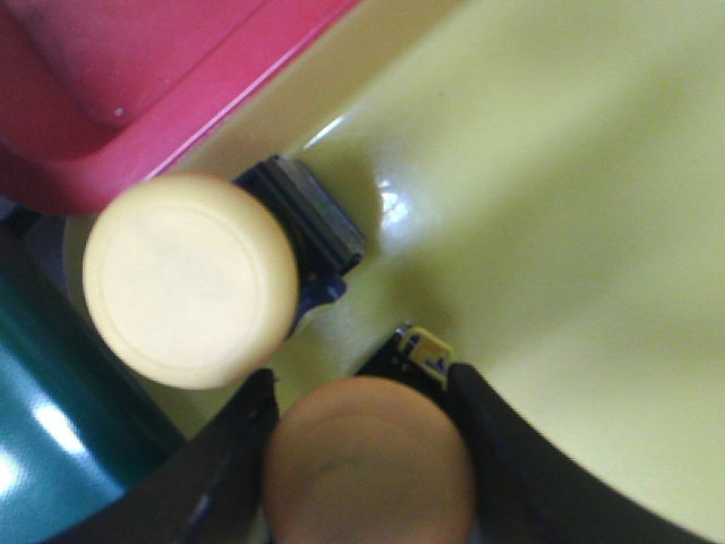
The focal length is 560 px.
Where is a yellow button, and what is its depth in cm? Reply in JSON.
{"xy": [193, 289], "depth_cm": 9.6}
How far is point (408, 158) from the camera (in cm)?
16.3
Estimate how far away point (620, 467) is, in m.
0.17
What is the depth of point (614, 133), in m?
0.15
